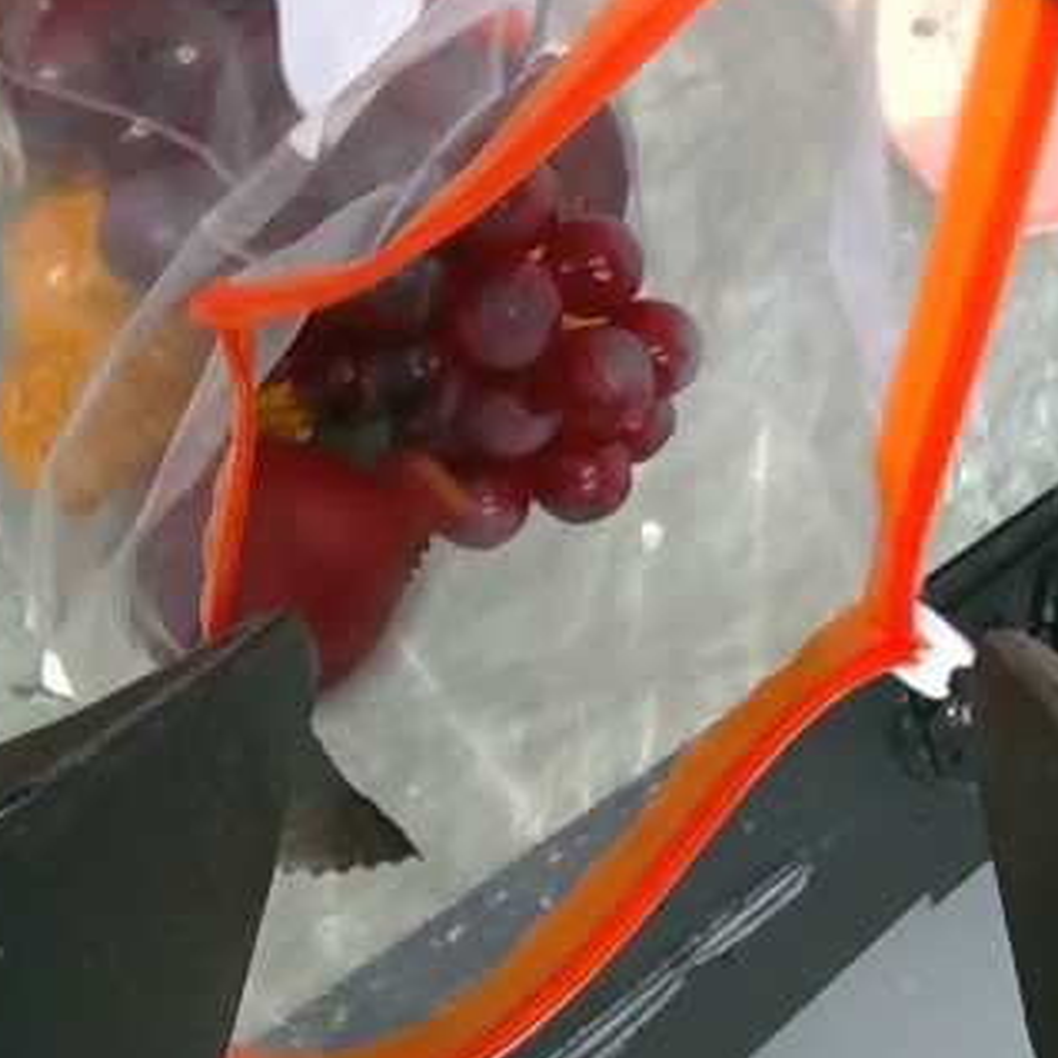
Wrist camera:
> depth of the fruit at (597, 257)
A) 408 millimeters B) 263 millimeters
B
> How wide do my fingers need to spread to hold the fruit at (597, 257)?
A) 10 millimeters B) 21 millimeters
B
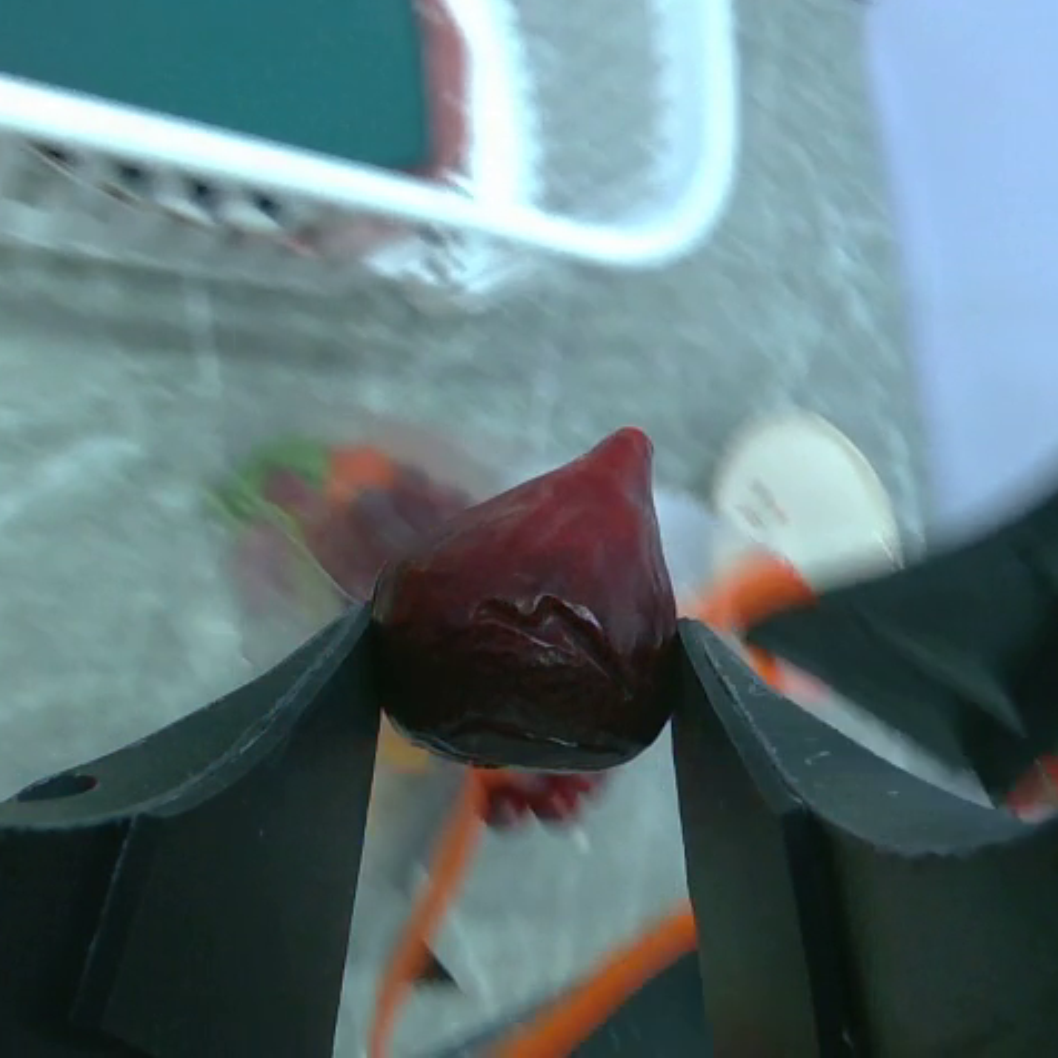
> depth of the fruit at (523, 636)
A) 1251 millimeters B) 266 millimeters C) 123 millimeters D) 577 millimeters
C
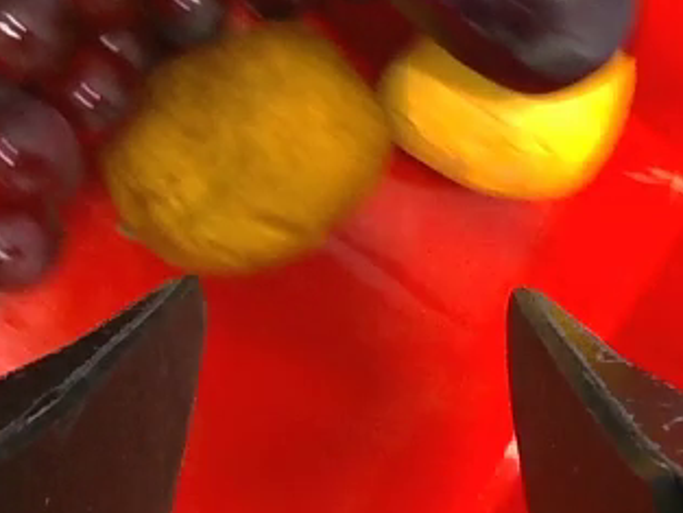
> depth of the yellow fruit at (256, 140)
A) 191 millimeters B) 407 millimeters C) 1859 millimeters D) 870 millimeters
A
